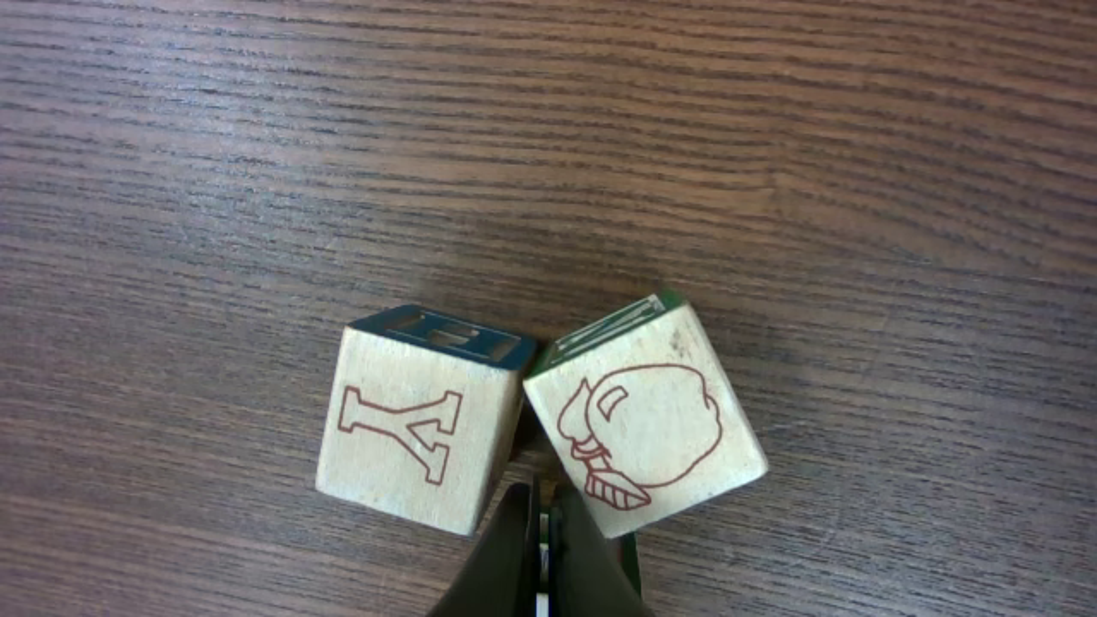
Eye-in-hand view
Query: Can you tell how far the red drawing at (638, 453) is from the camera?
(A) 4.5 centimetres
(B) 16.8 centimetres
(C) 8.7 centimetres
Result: (C) 8.7 centimetres
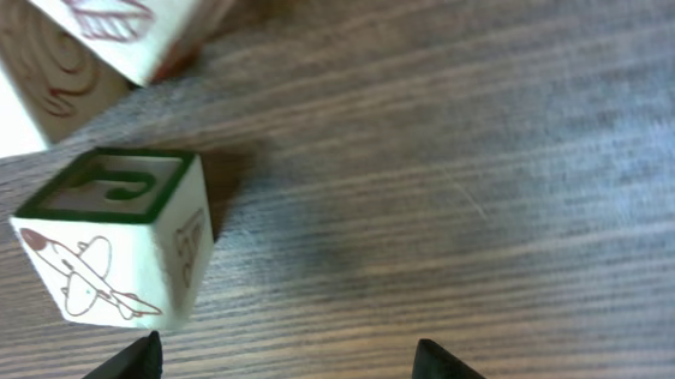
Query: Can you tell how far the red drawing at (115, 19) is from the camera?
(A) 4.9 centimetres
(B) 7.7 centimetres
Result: (A) 4.9 centimetres
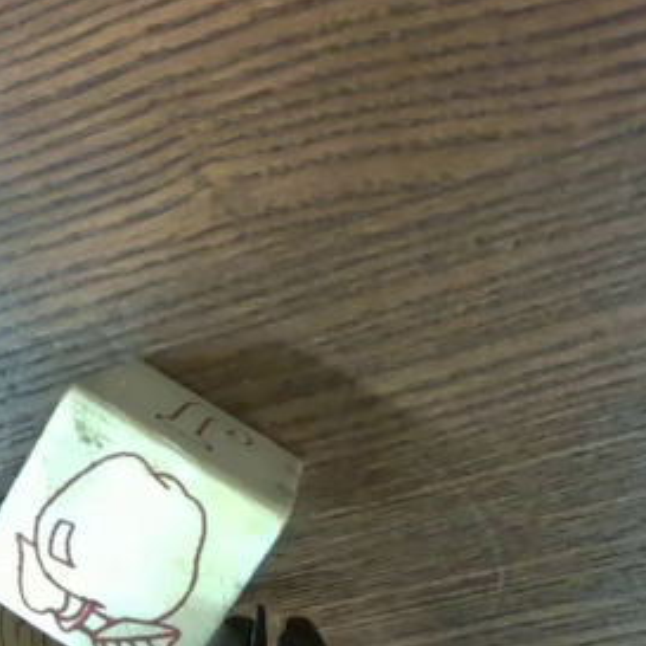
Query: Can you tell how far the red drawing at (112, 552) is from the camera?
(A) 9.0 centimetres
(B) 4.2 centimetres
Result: (A) 9.0 centimetres
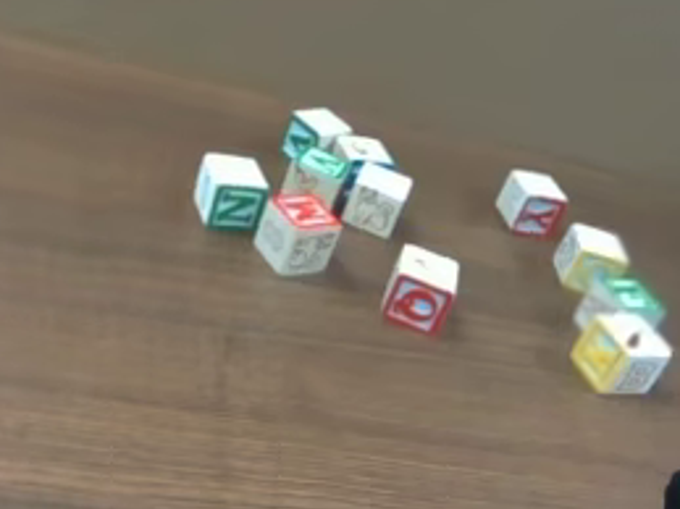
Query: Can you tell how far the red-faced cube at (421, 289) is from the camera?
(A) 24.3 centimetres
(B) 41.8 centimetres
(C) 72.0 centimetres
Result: (B) 41.8 centimetres
